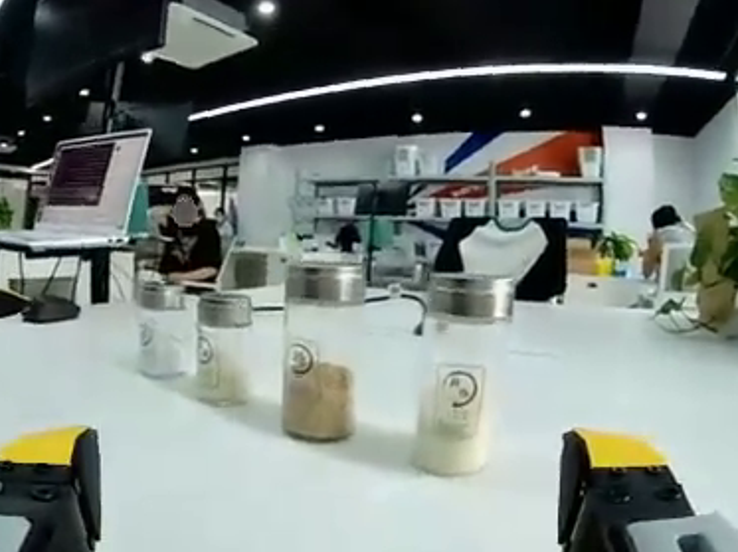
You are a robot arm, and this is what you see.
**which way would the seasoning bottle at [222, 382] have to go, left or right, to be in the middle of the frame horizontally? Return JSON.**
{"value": "right"}

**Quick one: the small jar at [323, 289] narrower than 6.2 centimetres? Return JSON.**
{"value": true}

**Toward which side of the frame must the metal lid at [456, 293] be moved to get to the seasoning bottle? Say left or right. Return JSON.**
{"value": "left"}

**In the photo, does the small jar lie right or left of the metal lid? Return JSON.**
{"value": "left"}

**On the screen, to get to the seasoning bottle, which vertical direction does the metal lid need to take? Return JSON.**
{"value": "down"}

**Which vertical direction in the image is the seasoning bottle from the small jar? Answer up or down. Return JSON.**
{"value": "down"}

